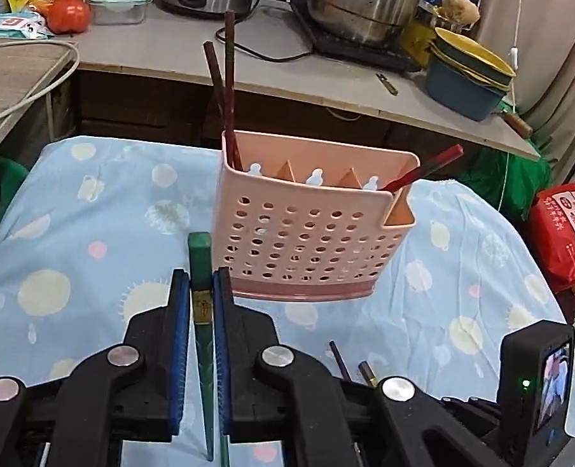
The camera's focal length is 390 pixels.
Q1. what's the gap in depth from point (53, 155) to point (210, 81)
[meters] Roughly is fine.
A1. 0.21 meters

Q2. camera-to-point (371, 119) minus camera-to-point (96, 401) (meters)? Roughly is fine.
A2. 0.78 meters

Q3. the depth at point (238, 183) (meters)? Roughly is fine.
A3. 0.29 meters

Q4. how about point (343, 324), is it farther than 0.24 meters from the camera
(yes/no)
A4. yes

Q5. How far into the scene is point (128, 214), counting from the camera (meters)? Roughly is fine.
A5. 0.40 meters

